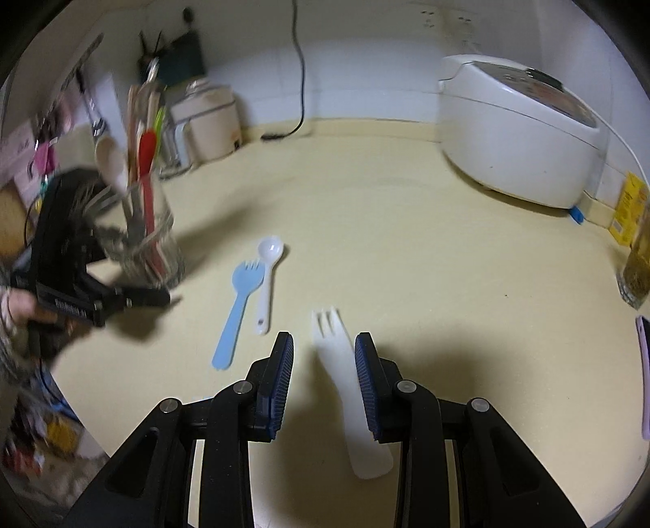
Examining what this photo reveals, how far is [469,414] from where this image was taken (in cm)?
5.8

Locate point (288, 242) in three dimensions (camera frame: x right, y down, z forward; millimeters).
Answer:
(-33, -34, 246)

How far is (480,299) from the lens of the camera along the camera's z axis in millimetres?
167

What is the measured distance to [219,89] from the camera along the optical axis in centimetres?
42.9

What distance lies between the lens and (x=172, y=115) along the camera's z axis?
0.449 meters

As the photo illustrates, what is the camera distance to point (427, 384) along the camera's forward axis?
5.15 inches

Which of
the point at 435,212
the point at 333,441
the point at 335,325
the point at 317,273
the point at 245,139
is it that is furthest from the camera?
the point at 245,139

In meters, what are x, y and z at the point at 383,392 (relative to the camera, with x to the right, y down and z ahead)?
(0.020, 0.038, 0.074)

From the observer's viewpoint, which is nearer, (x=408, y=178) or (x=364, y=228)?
(x=364, y=228)

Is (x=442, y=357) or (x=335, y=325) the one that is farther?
(x=335, y=325)

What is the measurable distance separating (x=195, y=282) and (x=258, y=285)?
0.227ft

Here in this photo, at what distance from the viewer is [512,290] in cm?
16.8

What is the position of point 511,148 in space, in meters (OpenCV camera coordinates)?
(0.219, -0.148, 0.198)

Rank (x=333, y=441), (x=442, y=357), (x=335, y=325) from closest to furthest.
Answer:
(x=333, y=441)
(x=442, y=357)
(x=335, y=325)

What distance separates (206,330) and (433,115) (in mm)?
617

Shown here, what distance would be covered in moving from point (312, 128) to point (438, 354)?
60.6 cm

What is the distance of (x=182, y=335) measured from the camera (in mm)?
175

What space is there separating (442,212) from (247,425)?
0.280 metres

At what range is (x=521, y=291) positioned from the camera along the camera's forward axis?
166 millimetres

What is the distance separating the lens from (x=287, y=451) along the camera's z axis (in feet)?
0.368

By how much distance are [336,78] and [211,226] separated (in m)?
0.470

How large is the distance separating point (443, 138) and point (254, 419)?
0.497 metres

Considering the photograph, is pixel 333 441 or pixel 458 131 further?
pixel 458 131
